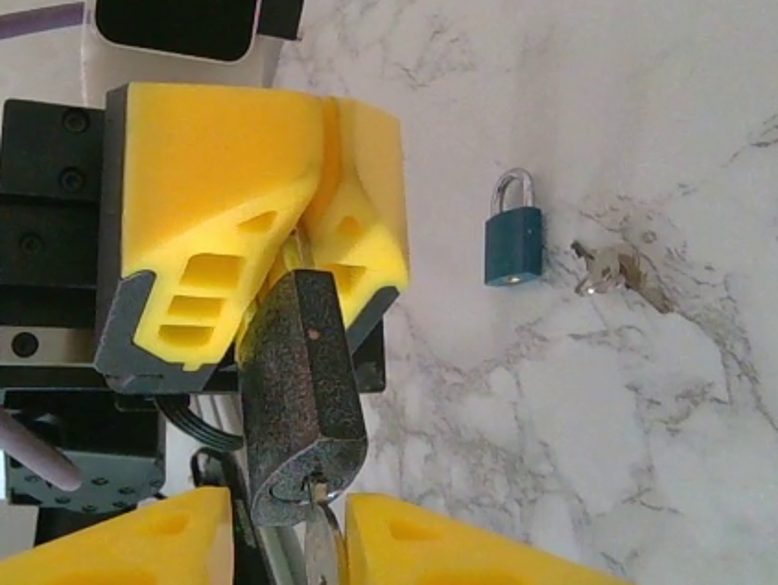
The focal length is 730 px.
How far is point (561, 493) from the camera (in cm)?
22.6
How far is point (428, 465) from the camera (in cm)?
29.7
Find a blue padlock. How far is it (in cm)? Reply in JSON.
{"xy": [517, 240], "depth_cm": 25.4}
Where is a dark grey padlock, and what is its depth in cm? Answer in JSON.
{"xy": [303, 386], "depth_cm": 9.9}
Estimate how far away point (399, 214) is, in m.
0.124
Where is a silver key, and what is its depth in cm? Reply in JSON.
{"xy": [325, 580], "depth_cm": 9.4}
